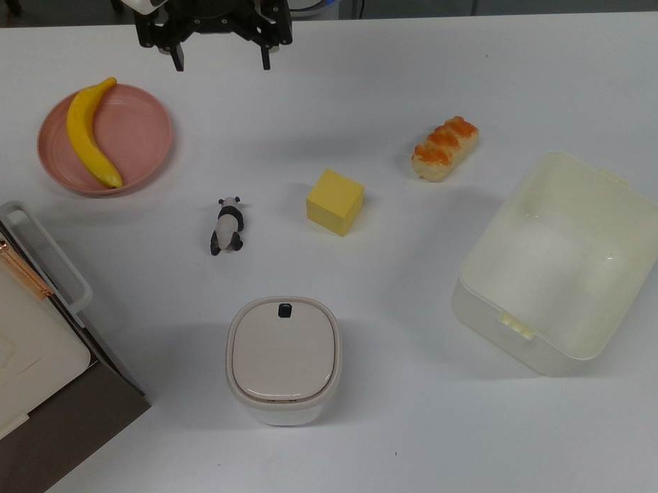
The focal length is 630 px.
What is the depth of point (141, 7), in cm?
49.1
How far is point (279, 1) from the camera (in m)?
0.595
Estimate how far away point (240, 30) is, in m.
0.615
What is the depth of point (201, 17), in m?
0.565
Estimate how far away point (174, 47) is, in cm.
65.0
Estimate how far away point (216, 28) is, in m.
0.620
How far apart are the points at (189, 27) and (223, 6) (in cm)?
6.0
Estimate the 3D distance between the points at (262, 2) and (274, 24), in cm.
2.5
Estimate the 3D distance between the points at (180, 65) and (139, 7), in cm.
18.5
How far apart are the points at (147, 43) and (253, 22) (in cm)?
10.9
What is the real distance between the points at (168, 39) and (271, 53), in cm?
10.5
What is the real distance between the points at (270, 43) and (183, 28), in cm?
8.7
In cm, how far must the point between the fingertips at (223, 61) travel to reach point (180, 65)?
4.6
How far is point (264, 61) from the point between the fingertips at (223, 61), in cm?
5.0
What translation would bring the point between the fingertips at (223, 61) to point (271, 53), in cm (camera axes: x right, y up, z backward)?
5.5, 0.2, 2.2
